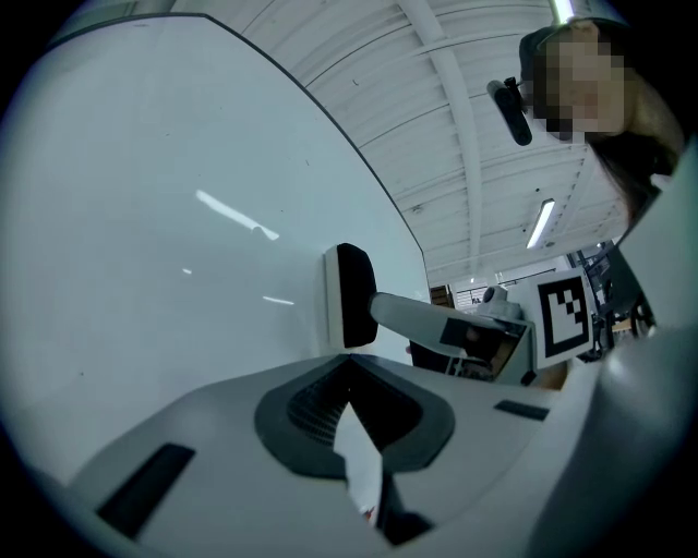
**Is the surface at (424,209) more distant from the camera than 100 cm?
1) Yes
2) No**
1

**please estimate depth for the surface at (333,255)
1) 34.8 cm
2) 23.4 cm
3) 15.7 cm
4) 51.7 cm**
3

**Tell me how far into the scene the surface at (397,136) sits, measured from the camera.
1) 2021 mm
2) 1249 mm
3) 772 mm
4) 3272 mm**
2

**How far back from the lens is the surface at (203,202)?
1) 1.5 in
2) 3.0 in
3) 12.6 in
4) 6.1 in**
2

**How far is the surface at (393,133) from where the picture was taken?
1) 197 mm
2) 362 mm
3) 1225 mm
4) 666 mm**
3

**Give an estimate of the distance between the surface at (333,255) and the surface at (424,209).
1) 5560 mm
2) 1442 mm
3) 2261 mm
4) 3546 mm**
3

